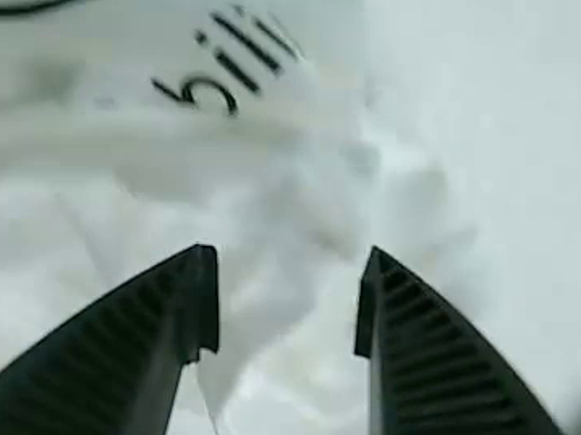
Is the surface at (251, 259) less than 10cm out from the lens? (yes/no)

no

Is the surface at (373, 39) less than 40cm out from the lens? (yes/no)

yes

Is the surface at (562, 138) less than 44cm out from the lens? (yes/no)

yes

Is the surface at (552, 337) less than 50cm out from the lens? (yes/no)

yes

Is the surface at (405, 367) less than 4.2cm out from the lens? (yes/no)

no

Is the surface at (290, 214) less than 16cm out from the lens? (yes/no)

no

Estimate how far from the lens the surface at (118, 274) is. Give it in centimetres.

around 20.2cm

